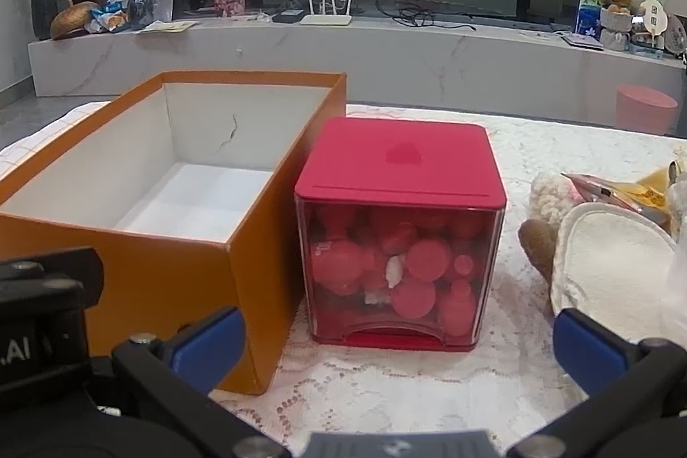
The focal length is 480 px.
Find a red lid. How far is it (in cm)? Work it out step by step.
Pixel: (401, 162)
Opposite edges: (308, 157), (496, 167)
Size in the image = sqrt((496 - 308)^2 + (167 - 157)^2) = 188 px
Actual size: about 12.3 cm
Distance = focal length * actual size / size in the image = 480 * 12.3 / 188 = 31.4 cm
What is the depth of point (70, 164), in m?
0.355
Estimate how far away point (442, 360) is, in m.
0.312
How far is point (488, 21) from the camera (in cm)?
183.4
